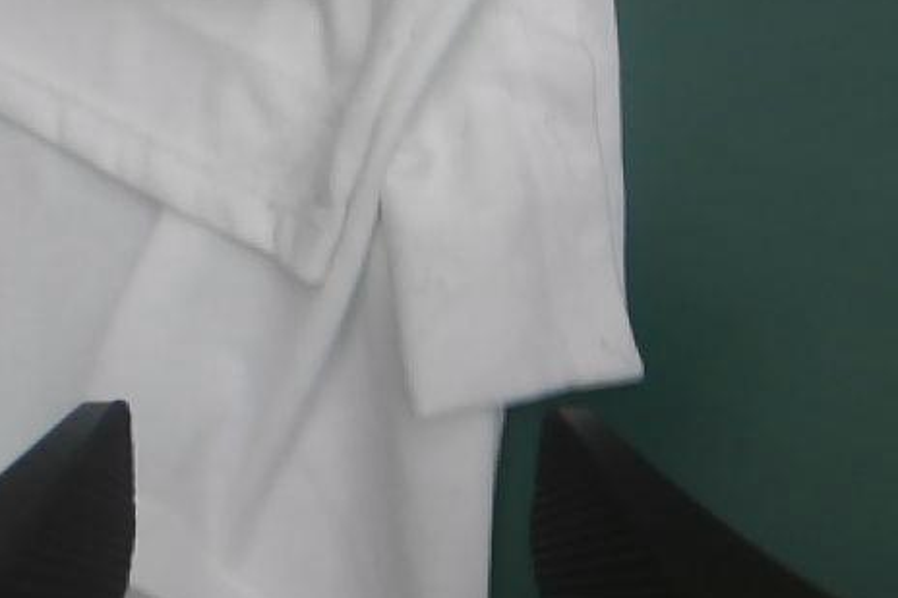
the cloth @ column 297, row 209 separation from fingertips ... 16.5 centimeters
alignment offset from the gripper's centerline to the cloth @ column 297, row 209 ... 1.0 centimeters left, 2.4 centimeters down
